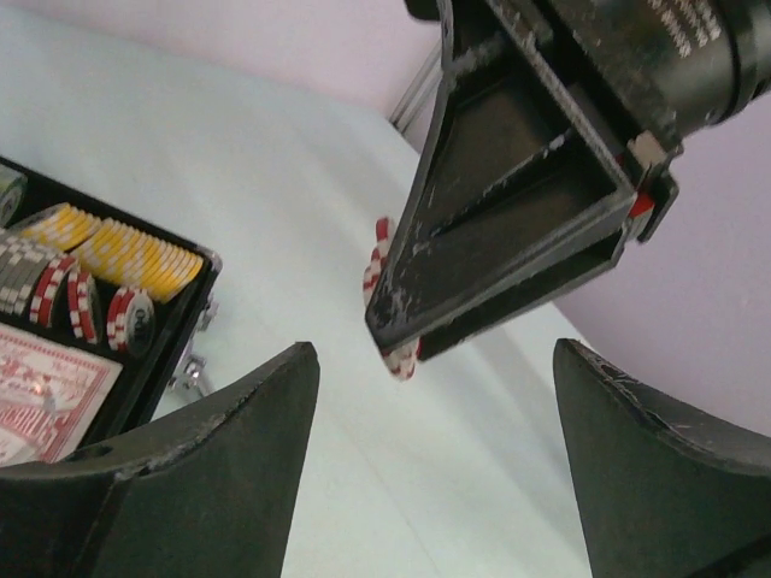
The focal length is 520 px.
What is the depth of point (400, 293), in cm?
15.0
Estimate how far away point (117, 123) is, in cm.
43.3
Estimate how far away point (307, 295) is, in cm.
42.3
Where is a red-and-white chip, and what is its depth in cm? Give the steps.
Pixel: (83, 292)
Edge pixels: (78, 269), (89, 342)
Apparent size = sqrt((89 - 78)^2 + (342 - 269)^2) = 74 px
Actual size: about 3.7 cm
Depth = focal length * actual size / apparent size = 520 * 3.7 / 74 = 26.0 cm
